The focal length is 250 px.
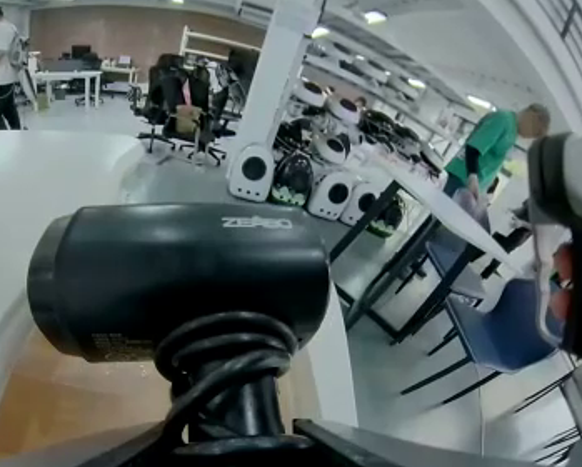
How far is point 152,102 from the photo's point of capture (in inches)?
91.90

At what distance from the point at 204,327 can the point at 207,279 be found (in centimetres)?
1.9

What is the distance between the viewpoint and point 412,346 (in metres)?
1.455

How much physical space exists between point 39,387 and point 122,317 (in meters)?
0.179

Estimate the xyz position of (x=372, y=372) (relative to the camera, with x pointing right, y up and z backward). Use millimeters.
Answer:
(440, -667, -1144)

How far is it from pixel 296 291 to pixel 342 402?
0.337 ft

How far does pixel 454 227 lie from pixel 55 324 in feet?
2.991

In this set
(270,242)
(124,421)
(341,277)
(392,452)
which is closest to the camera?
(392,452)

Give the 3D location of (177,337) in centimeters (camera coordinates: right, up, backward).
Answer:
(-4.4, -4.0, -8.5)

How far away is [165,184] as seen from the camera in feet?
6.513

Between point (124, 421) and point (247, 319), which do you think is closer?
point (247, 319)

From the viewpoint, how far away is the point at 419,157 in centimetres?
261.1

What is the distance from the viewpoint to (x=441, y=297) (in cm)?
125.0

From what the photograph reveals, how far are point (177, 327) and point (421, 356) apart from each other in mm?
1736

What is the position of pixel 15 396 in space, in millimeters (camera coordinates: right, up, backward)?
(-231, -125, -102)

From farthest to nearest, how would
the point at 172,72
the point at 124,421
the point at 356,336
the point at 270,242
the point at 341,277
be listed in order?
the point at 172,72 → the point at 341,277 → the point at 356,336 → the point at 124,421 → the point at 270,242

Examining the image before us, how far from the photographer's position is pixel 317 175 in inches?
88.13

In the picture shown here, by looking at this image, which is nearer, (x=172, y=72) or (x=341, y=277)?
(x=341, y=277)

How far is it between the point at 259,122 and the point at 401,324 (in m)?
1.844

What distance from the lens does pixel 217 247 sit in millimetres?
98

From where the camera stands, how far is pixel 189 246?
0.095 metres

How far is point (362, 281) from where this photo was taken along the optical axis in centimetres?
177.3

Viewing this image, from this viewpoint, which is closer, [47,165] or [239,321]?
[239,321]
